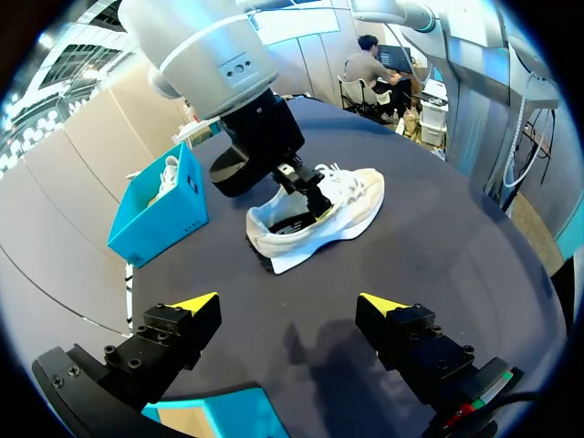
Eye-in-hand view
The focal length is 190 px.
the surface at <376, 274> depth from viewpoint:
292 millimeters
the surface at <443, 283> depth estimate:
239 millimeters
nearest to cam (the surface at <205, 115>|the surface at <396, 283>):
the surface at <205, 115>
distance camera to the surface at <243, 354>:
264 millimeters
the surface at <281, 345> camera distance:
262 millimeters
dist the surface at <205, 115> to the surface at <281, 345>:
320 millimeters
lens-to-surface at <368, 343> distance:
229 millimeters
